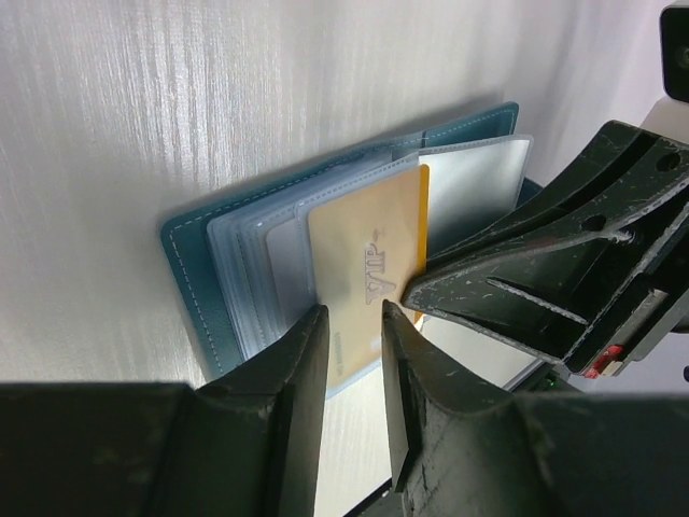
Right or left: which way to slide the gripper toward the card holder seen at x=183, y=234? Format: JSON
=> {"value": "left"}
Determine if the end effector, advanced 0.56 inches along its pointing direction, would still be short of the tan credit card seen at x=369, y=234. Format: JSON
=> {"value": true}
